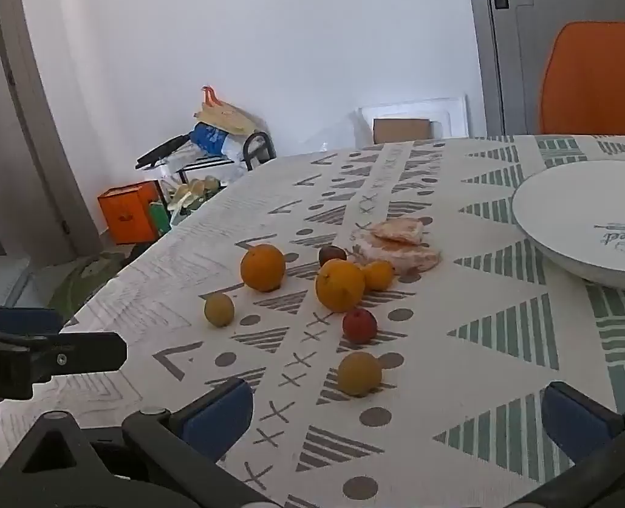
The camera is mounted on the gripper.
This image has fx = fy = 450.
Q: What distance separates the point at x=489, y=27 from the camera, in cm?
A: The camera is separated from the point at x=489, y=27 by 148.7 centimetres.
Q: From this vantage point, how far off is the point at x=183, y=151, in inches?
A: The depth of the point at x=183, y=151 is 82.3 inches.
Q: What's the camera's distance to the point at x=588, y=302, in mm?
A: In this image, the depth of the point at x=588, y=302 is roughly 275 millimetres.
